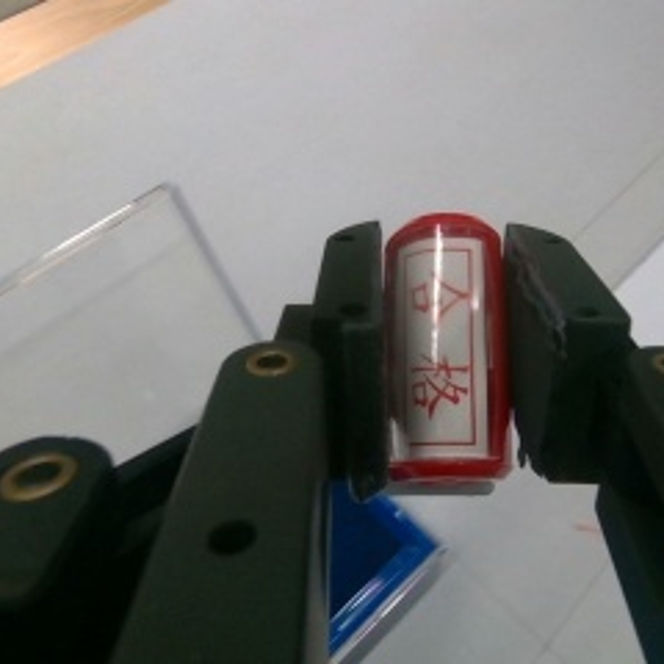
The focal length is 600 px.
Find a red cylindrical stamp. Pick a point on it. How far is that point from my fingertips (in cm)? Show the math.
Where the fingertips would meet: pixel (427, 306), depth: about 10.8 cm
Red cylindrical stamp: pixel (444, 261), depth: about 10.5 cm
Forward = object depth - fingertip depth = 10.5 - 10.8 = -0.3 cm
Right of the fingertips: about 0.3 cm
Down from the fingertips: about -0.8 cm
Total distance = sqrt(forward^2 + right^2 + down^2) = sqrt((-0.3)^2 + 0.3^2 + (-0.8)^2) = 0.9 cm
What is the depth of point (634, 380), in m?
0.076
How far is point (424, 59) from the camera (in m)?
0.348
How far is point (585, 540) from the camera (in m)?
0.209
